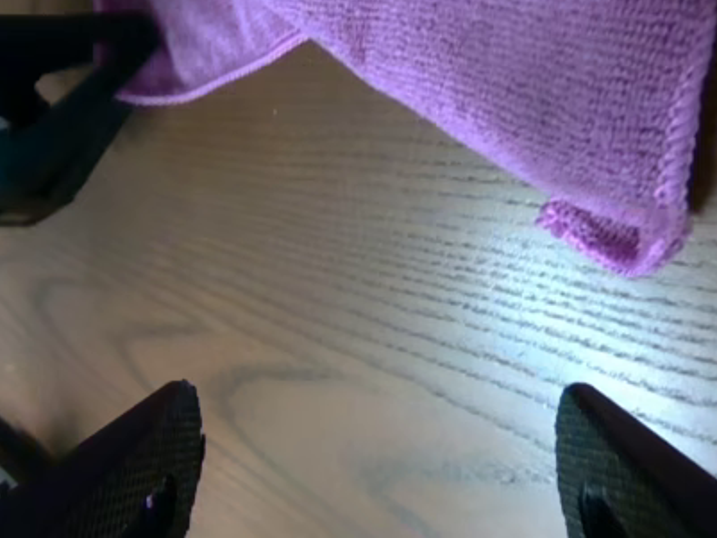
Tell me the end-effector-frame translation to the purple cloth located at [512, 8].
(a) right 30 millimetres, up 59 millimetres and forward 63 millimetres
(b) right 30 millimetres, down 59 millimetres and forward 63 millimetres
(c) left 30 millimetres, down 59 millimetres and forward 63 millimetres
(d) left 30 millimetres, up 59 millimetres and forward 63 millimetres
(a) right 30 millimetres, up 59 millimetres and forward 63 millimetres
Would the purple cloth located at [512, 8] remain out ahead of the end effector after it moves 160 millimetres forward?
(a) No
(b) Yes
(a) No
